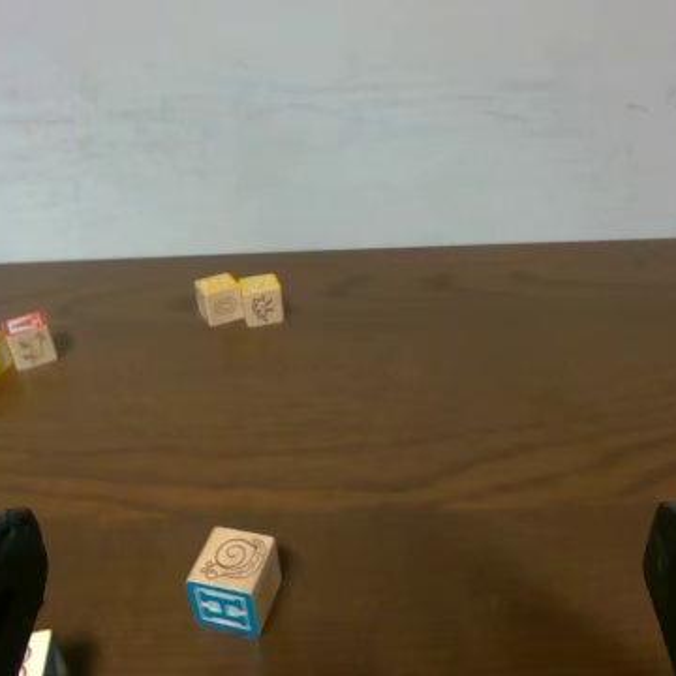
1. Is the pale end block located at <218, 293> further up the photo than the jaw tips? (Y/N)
Y.
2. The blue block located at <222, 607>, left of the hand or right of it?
Aligning the TCP with the blue block located at <222, 607> requires a shift to the left.
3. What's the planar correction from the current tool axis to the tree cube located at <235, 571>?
Pointing the fingers straight at the tree cube located at <235, 571> calls for a shift of 4.2 cm left and 12.6 cm down.
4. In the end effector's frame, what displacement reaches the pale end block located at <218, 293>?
Using the gripper's own axes, the move from the fingertips to the pale end block located at <218, 293> is 9.1 cm left, 9.7 cm down and 37.4 cm forward.
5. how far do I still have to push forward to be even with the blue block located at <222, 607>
The axial distance from the jaws to the blue block located at <222, 607> is 11.4 cm.
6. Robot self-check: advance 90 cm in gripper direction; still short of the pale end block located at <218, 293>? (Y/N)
N
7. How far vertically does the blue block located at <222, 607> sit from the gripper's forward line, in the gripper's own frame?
The up/down offset of the blue block located at <222, 607> from the tool axis, in the gripper's own frame, is 14.0 cm down.
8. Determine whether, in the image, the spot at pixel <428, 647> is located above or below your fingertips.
In the image, the spot at pixel <428, 647> is below the fingertips.
